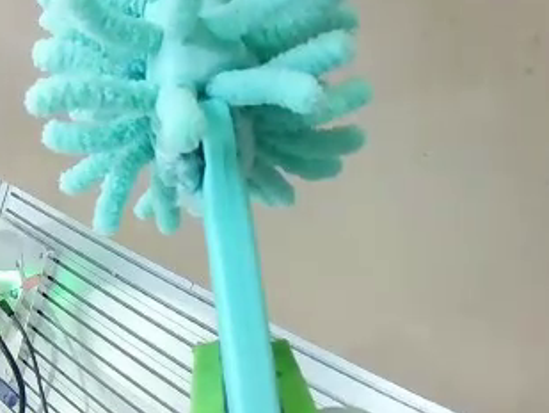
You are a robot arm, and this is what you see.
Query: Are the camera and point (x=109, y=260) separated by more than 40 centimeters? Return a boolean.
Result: True
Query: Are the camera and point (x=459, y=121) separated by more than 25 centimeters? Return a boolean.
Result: True
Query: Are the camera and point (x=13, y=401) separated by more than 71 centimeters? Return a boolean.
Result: True
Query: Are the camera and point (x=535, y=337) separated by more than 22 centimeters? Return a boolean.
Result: True
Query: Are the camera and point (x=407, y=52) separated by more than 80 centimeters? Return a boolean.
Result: False
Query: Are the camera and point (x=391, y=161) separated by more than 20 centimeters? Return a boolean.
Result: True
